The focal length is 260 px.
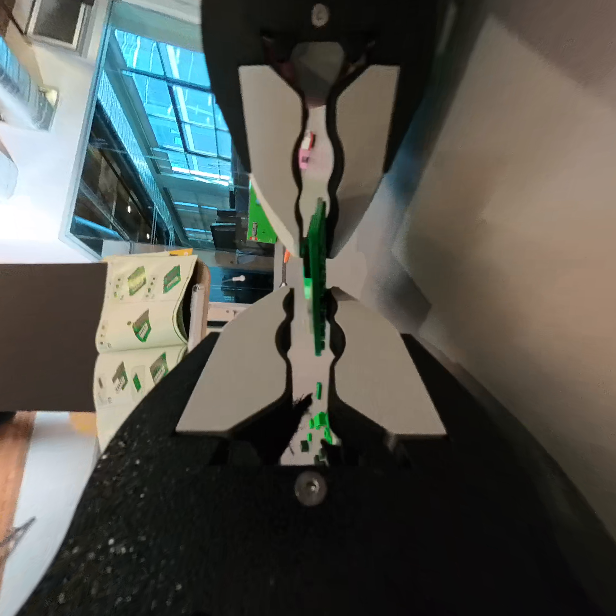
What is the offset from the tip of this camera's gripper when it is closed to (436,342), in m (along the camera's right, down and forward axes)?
(0.057, 0.024, -0.029)

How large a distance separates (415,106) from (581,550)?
15.9 cm

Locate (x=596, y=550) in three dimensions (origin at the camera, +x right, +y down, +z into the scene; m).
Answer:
(0.068, 0.057, 0.061)

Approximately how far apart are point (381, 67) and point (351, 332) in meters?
0.11

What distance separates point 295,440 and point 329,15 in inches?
15.21

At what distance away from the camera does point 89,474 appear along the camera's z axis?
123.00 inches

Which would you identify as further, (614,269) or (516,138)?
(516,138)

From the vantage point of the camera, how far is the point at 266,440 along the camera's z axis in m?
0.07

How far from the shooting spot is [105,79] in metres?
3.39

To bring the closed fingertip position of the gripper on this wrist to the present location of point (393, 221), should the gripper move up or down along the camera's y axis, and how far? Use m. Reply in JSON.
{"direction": "up", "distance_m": 0.043}

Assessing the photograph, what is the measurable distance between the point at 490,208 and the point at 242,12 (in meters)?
0.12

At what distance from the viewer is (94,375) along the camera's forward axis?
47.4 centimetres

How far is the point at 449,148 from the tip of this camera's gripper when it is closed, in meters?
0.09

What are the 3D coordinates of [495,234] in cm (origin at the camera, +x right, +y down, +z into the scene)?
(6.6, -2.6, 9.1)

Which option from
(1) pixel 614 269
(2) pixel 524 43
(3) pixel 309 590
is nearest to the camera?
(3) pixel 309 590

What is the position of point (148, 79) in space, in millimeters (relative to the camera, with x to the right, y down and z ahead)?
(-2528, -3620, 4093)

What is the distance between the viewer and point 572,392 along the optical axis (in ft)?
0.22

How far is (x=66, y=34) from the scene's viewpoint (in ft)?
8.82

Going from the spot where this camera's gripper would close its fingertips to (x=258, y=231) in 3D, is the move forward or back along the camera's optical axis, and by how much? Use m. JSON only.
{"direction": "forward", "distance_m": 0.501}

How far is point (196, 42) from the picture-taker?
334.6 cm

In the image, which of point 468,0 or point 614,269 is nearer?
point 614,269

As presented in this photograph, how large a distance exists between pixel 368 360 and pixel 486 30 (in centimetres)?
13.3

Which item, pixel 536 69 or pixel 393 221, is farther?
pixel 393 221

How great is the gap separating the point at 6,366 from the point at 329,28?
2.366ft

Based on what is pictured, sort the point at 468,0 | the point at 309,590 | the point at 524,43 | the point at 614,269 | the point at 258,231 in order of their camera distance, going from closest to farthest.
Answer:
the point at 309,590
the point at 614,269
the point at 524,43
the point at 468,0
the point at 258,231

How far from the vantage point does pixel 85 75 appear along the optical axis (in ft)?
8.84

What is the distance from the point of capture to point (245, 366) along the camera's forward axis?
81 millimetres
